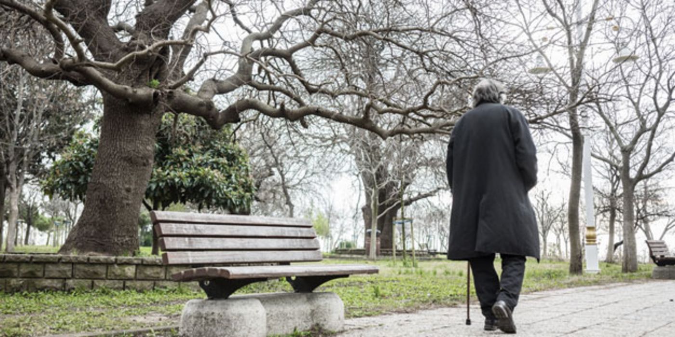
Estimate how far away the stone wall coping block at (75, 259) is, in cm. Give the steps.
Edges: (60, 259), (89, 259)
True size ≈ 36.5 cm
Size in the image = 89 - 60 = 29 px
Focal length ≈ 550 px
Depth = focal length × true size / size in the image = 550 × 36.5 / 29 = 692.2 cm
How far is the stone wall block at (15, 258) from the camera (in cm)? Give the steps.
Edges: (0, 258), (30, 258)
True size ≈ 36.7 cm
Size in the image = 30 - 0 = 30 px
Depth = focal length × true size / size in the image = 550 × 36.7 / 30 = 672.8 cm
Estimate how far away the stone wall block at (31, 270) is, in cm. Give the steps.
Edges: (19, 270), (43, 270)
True size ≈ 29.9 cm
Size in the image = 43 - 19 = 24 px
Depth = focal length × true size / size in the image = 550 × 29.9 / 24 = 685.2 cm
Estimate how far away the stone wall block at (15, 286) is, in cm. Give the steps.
Edges: (2, 285), (25, 285)
True size ≈ 28.5 cm
Size in the image = 25 - 2 = 23 px
Depth = focal length × true size / size in the image = 550 × 28.5 / 23 = 681.5 cm
